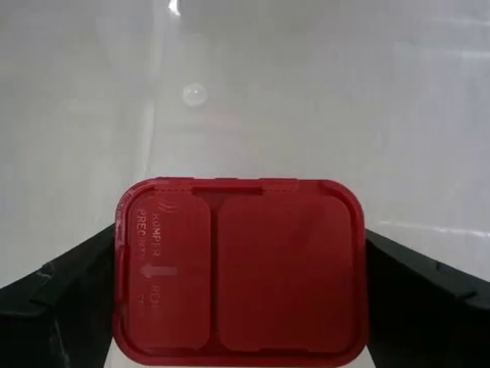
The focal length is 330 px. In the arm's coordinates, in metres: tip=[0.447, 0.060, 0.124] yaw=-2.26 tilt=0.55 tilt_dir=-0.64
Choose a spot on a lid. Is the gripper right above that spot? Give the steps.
Lid: at (128, 306)
Spot straight below the gripper: (239, 239)
Offset right in the image ≈ -0.030 m
Offset up in the image ≈ -0.017 m
Image right, in the arm's axes = (cos(yaw), sin(yaw)) = (cos(-2.26), sin(-2.26)) = (-0.636, -0.772)
Image up, in the arm's axes = (-sin(yaw), cos(yaw)) = (0.772, -0.636)
Move = offset right × image right + offset up × image up = -0.030 × (-0.636, -0.772) + (-0.017) × (0.772, -0.636) = (0.006, 0.034) m
New position = tip + move = (0.447, 0.060) + (0.006, 0.034) = (0.453, 0.094) m
Distance to move = √(0.006² + 0.034²) = 0.035 m
Lined up (within 0.02 m)? 0.035 ≥ 0.02, so no
